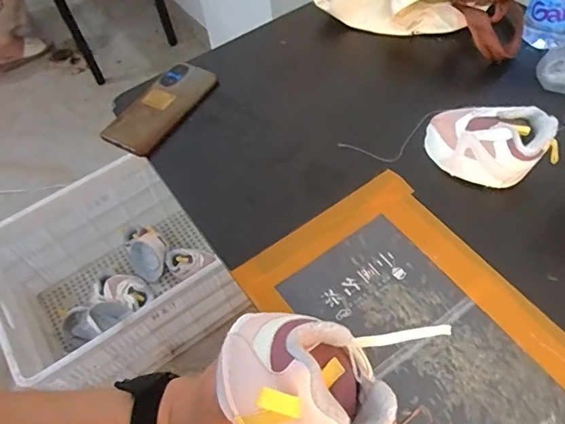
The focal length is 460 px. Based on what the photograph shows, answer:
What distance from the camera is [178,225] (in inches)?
56.22

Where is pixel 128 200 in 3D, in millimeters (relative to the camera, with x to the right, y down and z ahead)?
(-424, -33, 1275)

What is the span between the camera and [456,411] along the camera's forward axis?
0.38 metres

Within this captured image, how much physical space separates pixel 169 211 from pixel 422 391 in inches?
43.53

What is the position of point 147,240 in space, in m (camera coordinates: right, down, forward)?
(-0.373, 0.079, 1.275)

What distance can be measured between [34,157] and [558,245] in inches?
65.25

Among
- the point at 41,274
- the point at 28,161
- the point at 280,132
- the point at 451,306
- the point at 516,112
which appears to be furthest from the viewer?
the point at 28,161

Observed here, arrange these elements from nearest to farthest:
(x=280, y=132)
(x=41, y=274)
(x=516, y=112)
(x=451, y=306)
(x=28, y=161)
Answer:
(x=451, y=306)
(x=516, y=112)
(x=280, y=132)
(x=41, y=274)
(x=28, y=161)

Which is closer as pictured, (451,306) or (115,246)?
(451,306)

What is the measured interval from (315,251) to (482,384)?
0.20 meters

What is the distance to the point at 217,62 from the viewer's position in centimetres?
67.5

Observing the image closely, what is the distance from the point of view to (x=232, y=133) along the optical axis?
1.896 feet

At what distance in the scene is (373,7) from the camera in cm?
66.9

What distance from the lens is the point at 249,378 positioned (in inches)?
9.57

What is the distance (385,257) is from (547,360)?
0.546 feet

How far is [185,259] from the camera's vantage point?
4.175 ft

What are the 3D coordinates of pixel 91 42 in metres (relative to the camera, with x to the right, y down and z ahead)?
(-0.856, -0.758, 2.072)

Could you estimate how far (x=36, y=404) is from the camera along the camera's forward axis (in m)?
0.38

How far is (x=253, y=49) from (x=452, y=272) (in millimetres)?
423

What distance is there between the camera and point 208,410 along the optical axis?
0.29 metres

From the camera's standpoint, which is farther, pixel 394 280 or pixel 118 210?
pixel 118 210

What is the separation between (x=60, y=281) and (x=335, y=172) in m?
1.08

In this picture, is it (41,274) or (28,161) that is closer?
(41,274)
